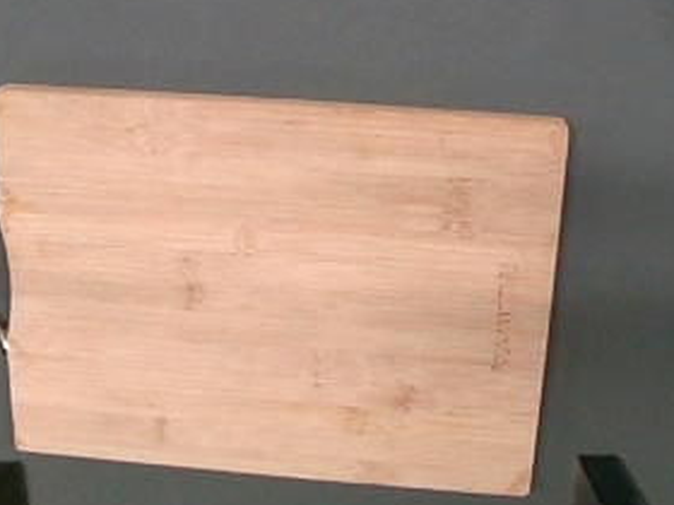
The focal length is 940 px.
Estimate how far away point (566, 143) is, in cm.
51.4
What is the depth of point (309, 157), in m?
0.529
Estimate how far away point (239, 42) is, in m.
0.526
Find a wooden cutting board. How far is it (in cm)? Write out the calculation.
Location: (263, 287)
Opposite edges: (10, 269), (551, 308)
Size in pixels = sqrt((551 - 10)^2 + (308 - 269)^2) = 542 px
True size ≈ 32.4 cm
Distance = focal length * true size / size in pixels = 940 * 32.4 / 542 = 56.2 cm
